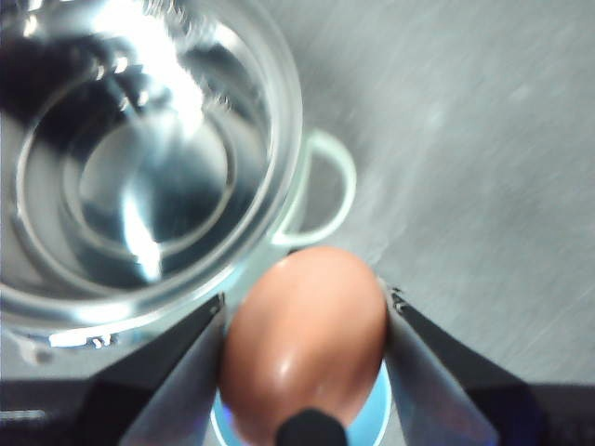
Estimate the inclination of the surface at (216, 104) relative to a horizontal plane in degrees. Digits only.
66

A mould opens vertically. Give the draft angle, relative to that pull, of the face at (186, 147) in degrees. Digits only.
84

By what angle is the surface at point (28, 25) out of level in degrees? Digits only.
68

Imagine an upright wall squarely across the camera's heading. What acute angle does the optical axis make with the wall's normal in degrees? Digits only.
78

